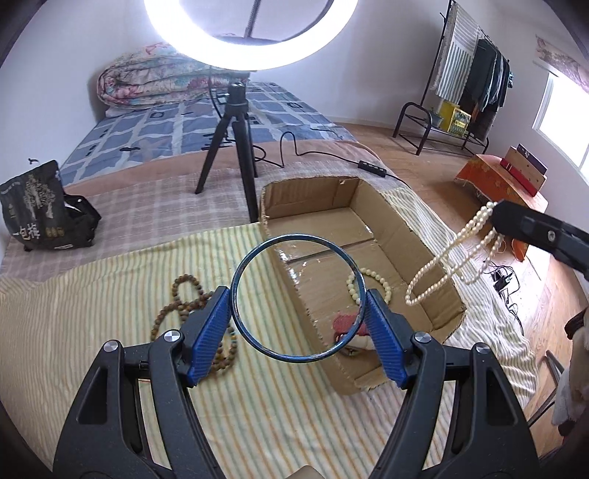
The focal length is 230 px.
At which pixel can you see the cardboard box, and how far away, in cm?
(404, 248), 28.6 cm

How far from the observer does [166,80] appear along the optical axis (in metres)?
0.706

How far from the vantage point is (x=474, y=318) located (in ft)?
0.834

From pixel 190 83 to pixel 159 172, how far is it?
69.1cm

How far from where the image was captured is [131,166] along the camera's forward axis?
16.22 inches

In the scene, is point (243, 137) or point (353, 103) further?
point (353, 103)

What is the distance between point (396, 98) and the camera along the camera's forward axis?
1.711 meters

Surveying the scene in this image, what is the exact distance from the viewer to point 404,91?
1668 mm

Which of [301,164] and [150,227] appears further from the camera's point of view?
[301,164]

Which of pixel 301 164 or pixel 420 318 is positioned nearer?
pixel 420 318

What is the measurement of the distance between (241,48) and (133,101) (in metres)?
0.902

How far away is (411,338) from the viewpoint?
7.1 centimetres

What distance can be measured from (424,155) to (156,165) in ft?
6.308

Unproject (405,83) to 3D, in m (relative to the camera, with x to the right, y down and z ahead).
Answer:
(1.024, -1.386, 1.594)

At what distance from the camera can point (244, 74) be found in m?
0.222

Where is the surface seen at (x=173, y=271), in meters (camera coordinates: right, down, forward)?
(-0.151, 0.049, 0.250)

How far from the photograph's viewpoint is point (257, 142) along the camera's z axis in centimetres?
55.3

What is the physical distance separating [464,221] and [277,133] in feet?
3.742
